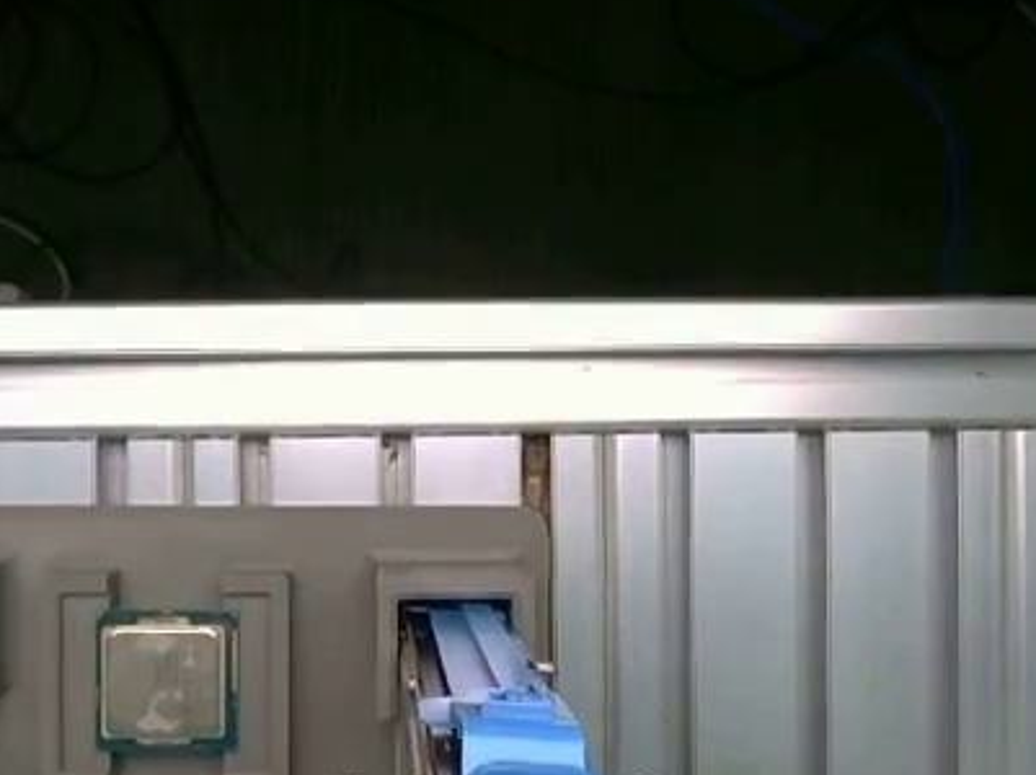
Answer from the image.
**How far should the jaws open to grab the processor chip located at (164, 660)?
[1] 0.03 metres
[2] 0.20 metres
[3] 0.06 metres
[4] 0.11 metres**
1

